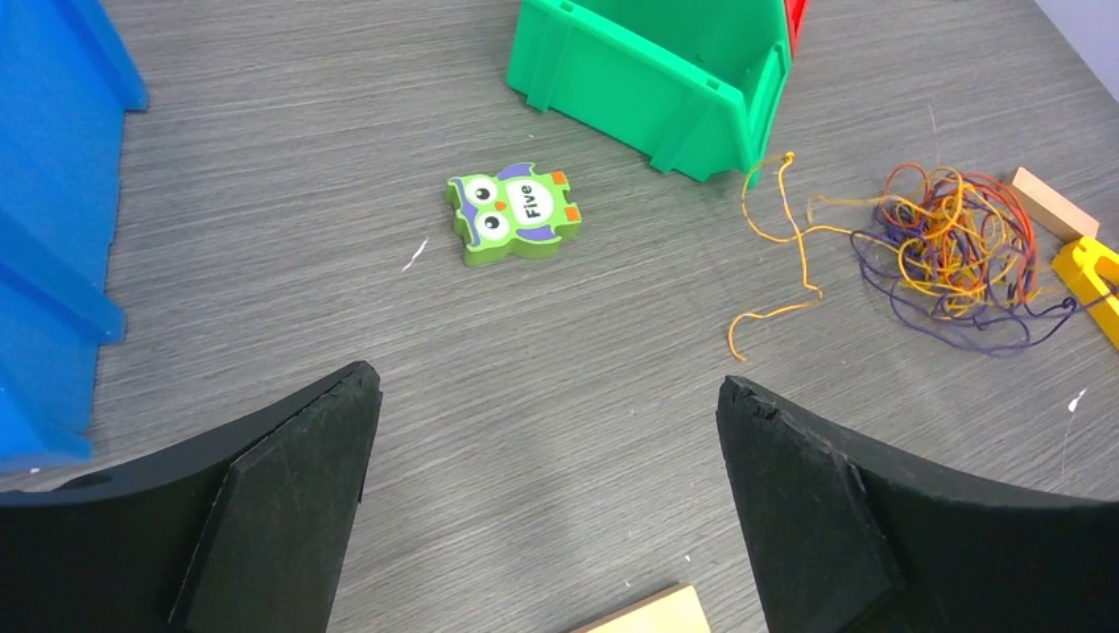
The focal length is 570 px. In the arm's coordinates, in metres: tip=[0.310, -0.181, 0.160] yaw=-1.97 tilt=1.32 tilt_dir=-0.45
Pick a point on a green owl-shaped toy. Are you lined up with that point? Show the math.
Green owl-shaped toy: pixel (519, 216)
Spot straight below the gripper: (487, 481)
Error right in the picture ≈ 0.008 m
Error up in the picture ≈ 0.140 m
Picture right, in the arm's axes = (cos(yaw), sin(yaw)) = (cos(-1.97), sin(-1.97)) = (-0.389, -0.921)
Picture up, in the arm's axes = (-sin(yaw), cos(yaw)) = (0.921, -0.389)
Move = error right * picture right + error up * picture up = 0.008 * (-0.389, -0.921) + 0.140 * (0.921, -0.389) = (0.126, -0.062) m
New position = tip + move = (0.310, -0.181) + (0.126, -0.062) = (0.436, -0.243) m
Distance to move = sqrt(0.126^2 + (-0.062)^2) = 0.140 m
Lined up (within 0.02 m)? 0.140 >= 0.02, so no
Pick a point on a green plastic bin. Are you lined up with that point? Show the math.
Green plastic bin: pixel (659, 69)
Spot straight below the gripper: (487, 481)
Error right in the picture ≈ 0.073 m
Error up in the picture ≈ 0.207 m
Picture right, in the arm's axes = (cos(yaw), sin(yaw)) = (cos(-1.97), sin(-1.97)) = (-0.389, -0.921)
Picture up, in the arm's axes = (-sin(yaw), cos(yaw)) = (0.921, -0.389)
Move = error right * picture right + error up * picture up = 0.073 * (-0.389, -0.921) + 0.207 * (0.921, -0.389) = (0.162, -0.148) m
New position = tip + move = (0.310, -0.181) + (0.162, -0.148) = (0.472, -0.329) m
Distance to move = sqrt(0.162^2 + (-0.148)^2) = 0.219 m
Lined up (within 0.02 m)? 0.219 >= 0.02, so no
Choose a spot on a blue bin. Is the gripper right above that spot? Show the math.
Blue bin: pixel (71, 85)
Spot straight below the gripper: (487, 481)
Error right in the picture ≈ -0.199 m
Error up in the picture ≈ 0.154 m
Picture right, in the arm's axes = (cos(yaw), sin(yaw)) = (cos(-1.97), sin(-1.97)) = (-0.389, -0.921)
Picture up, in the arm's axes = (-sin(yaw), cos(yaw)) = (0.921, -0.389)
Move = error right * picture right + error up * picture up = -0.199 * (-0.389, -0.921) + 0.154 * (0.921, -0.389) = (0.219, 0.123) m
New position = tip + move = (0.310, -0.181) + (0.219, 0.123) = (0.529, -0.058) m
Distance to move = sqrt(0.219^2 + 0.123^2) = 0.251 m
Lined up (within 0.02 m)? 0.251 >= 0.02, so no
